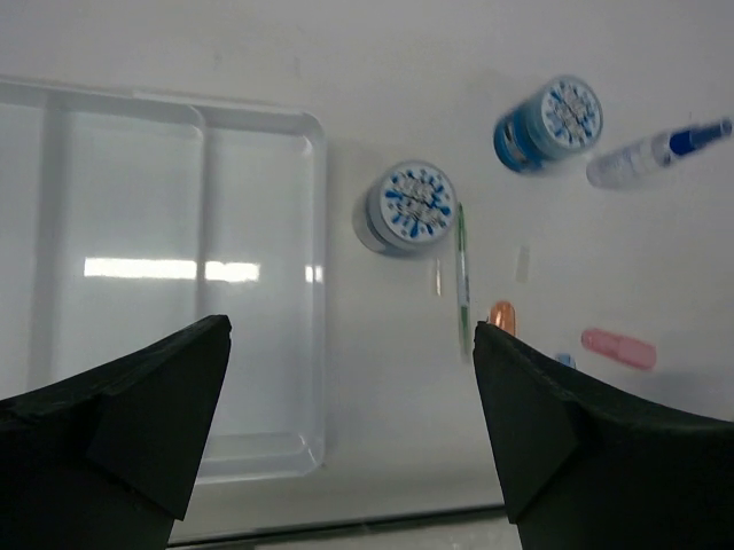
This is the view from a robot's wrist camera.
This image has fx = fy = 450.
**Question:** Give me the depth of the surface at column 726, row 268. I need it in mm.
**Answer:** Around 499 millimeters.

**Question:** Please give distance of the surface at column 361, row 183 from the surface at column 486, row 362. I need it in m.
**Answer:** 0.279 meters

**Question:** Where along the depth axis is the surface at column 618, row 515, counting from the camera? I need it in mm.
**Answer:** I'd estimate 66 millimeters.

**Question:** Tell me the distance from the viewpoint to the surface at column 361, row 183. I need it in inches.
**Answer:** About 15.2 inches from the camera.

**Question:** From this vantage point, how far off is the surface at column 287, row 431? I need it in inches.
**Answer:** About 14.1 inches.

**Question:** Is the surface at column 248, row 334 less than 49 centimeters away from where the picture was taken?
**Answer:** yes

